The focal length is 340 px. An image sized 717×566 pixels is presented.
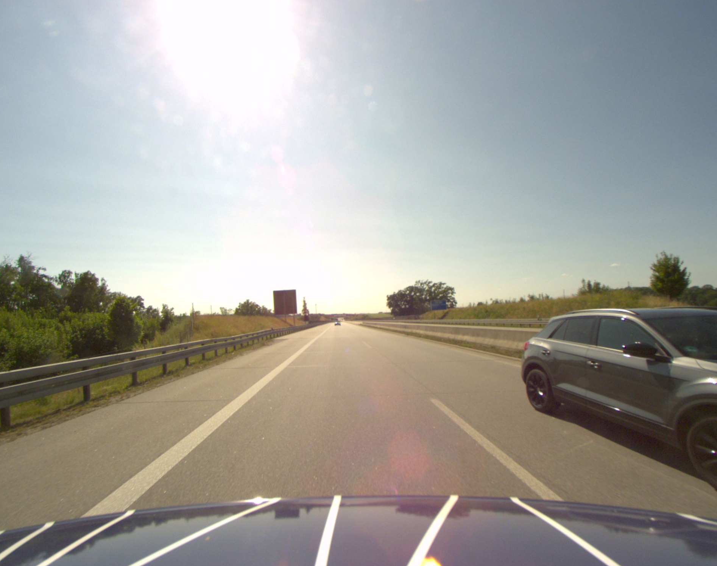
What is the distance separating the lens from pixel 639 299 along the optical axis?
33710mm

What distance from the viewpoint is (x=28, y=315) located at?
58.0m

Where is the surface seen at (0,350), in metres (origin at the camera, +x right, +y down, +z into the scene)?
(-32.04, 5.98, 28.29)

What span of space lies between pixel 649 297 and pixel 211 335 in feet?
128

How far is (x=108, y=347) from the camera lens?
131 ft

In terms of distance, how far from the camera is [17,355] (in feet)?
95.2

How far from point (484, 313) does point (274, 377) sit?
54611 mm

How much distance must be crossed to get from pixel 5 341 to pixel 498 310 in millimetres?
61568

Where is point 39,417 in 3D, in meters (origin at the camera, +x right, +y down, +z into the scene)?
(-6.21, 2.59, 6.04)

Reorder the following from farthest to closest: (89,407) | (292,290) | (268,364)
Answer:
(292,290), (268,364), (89,407)

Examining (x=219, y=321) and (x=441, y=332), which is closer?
(x=441, y=332)

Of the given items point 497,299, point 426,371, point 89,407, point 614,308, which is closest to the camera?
point 89,407

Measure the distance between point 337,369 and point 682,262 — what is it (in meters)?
38.3

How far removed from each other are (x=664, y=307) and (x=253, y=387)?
37522mm

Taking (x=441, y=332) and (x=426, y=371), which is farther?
(x=441, y=332)

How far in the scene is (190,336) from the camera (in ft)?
77.6

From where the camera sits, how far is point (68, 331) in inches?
1482

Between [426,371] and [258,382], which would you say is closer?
[258,382]

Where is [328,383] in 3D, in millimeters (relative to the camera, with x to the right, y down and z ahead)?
(-829, 2619, 8674)

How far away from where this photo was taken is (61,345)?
33604 millimetres

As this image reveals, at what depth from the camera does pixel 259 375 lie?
408 inches

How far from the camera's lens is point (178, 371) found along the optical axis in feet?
38.3

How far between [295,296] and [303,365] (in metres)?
67.8
